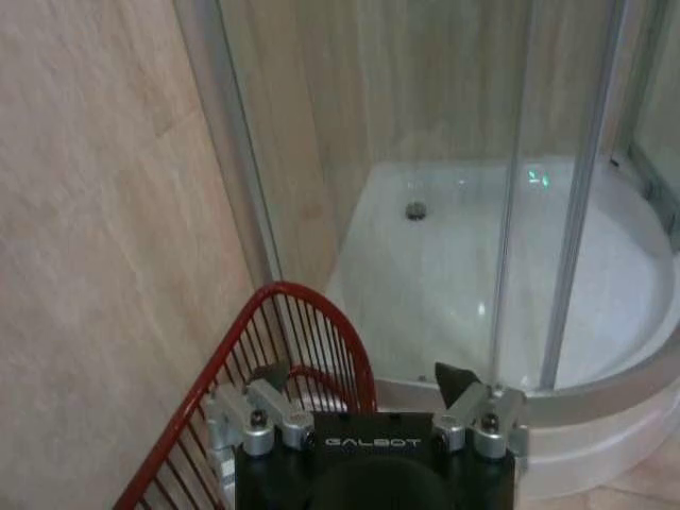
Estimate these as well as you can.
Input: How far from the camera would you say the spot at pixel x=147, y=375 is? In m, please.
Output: 0.385 meters
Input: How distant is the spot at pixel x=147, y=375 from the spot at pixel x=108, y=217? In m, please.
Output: 0.137 meters
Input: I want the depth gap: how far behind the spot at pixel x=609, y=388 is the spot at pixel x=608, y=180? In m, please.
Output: 0.486 meters
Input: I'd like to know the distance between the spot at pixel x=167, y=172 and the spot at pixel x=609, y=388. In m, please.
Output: 0.733 meters
